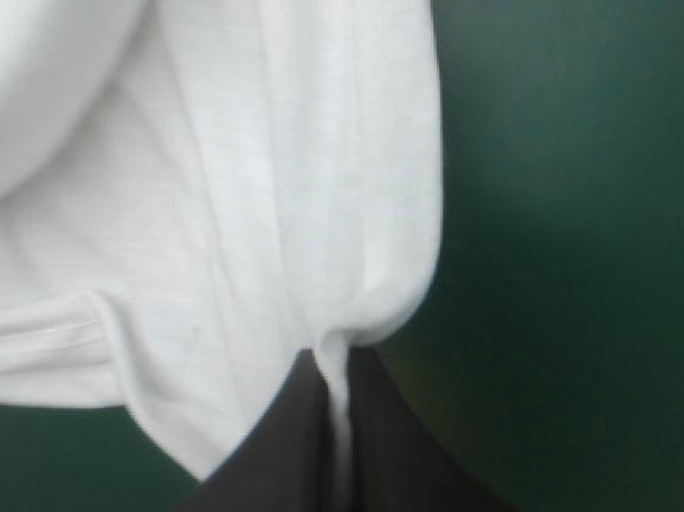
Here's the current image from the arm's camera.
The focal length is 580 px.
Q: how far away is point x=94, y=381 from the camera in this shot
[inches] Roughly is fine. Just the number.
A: 8
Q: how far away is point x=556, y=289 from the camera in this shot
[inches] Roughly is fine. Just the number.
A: 7
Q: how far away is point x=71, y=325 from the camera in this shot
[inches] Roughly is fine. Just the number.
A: 7
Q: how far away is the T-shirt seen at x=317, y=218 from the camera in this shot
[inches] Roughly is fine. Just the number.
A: 6
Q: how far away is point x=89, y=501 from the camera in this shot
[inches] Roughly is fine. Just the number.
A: 9
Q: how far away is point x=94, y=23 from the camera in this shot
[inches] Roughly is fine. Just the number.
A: 6
